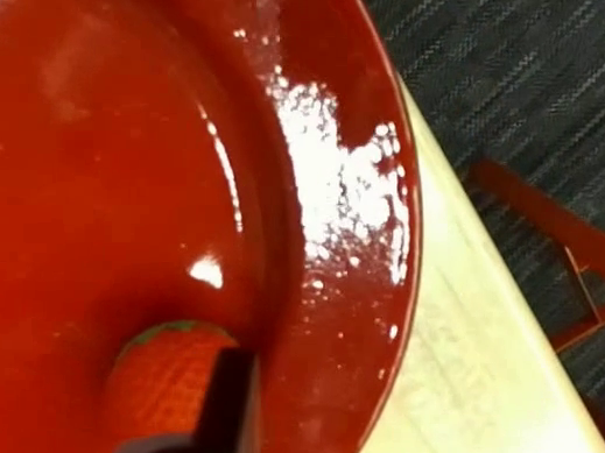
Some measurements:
1. If I drew a straight line from the red strawberry-like fruit at 155,383 to the spot at 195,143, how long would it be?
About 0.067m.
2. If I drew a straight line from the spot at 519,353 to the spot at 34,259, how long would it be?
About 0.157m.
3. If I drew a straight line from the spot at 104,157 to the spot at 174,56, how long would it be?
About 0.033m.
4. If I drew a straight line from the spot at 71,54 to the spot at 273,221, how long would it be?
About 0.068m.
5. Estimate depth: the spot at 174,56.
About 0.230m.
6. Between the spot at 34,259 and the spot at 519,353, how much farther out is the latter?
About 0.042m.
